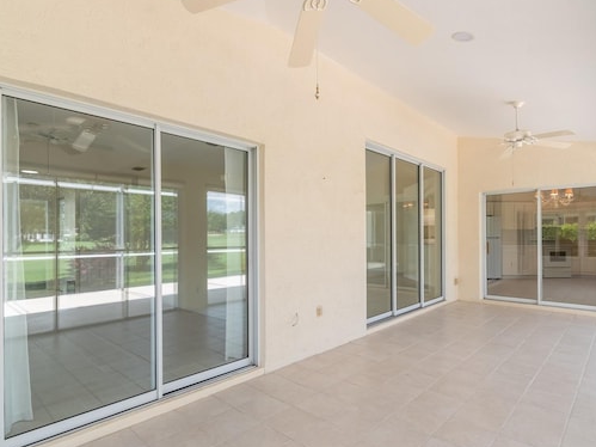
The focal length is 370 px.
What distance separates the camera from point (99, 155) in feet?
9.05

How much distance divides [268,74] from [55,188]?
2.10 meters

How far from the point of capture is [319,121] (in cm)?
413

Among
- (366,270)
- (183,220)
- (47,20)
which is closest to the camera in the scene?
(47,20)

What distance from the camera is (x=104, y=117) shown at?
8.79 feet

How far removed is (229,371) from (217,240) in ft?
4.01

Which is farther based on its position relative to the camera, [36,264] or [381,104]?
[381,104]

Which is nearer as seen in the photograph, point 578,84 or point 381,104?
point 578,84

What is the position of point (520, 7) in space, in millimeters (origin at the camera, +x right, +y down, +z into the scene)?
(1601, -1551, 2626)

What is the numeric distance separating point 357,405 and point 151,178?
2.42 m

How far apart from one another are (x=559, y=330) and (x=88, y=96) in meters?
6.06

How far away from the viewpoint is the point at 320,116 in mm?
4146

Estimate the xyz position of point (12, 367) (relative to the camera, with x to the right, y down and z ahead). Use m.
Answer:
(-1.75, 0.89, 2.27)

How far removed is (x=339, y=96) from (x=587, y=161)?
4.43 meters

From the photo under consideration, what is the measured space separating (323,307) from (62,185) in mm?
2736

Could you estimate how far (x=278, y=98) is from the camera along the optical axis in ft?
12.1

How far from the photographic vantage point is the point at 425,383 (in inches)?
129

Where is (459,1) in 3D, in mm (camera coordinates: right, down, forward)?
(1183, -1623, 2680)

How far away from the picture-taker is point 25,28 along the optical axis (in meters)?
2.18

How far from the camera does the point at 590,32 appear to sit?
2770 millimetres

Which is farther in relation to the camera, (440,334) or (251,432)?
(440,334)

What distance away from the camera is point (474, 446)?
2.31 metres

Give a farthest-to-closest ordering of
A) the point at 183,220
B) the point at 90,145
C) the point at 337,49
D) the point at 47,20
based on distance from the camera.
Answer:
the point at 337,49 → the point at 183,220 → the point at 90,145 → the point at 47,20
